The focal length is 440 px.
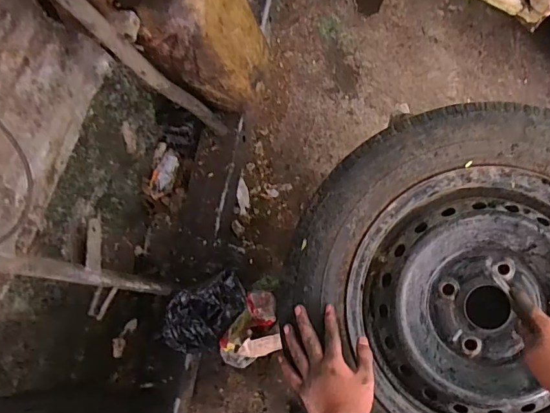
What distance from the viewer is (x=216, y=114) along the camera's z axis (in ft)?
3.902

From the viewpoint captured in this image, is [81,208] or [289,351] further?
[81,208]

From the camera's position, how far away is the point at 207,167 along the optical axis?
1.241m

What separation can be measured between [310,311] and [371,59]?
973mm

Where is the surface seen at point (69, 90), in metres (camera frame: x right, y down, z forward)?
(-0.410, -0.230, 1.026)

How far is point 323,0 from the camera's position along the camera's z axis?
139.8cm

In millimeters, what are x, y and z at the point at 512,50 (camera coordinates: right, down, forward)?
(700, -455, 1254)

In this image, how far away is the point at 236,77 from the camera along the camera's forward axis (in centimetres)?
105.5

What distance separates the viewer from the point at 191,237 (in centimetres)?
119.0

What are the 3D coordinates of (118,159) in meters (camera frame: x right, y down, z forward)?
(-0.380, -0.109, 1.209)

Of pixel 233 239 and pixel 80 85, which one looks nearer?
pixel 80 85

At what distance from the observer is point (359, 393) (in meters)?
0.516

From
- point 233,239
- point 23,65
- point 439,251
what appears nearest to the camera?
point 439,251

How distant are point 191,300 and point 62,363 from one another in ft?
1.102

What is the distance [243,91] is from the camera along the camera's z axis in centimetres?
110.7

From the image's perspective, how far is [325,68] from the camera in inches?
53.21

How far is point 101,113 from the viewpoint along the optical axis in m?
1.137

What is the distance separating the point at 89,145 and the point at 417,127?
0.804 metres

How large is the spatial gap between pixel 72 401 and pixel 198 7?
953 millimetres

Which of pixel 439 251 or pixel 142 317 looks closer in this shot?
pixel 439 251

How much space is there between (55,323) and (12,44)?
1.913 feet

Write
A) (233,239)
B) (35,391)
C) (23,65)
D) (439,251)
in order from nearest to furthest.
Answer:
(439,251) → (23,65) → (35,391) → (233,239)

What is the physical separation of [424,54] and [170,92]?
0.742 meters
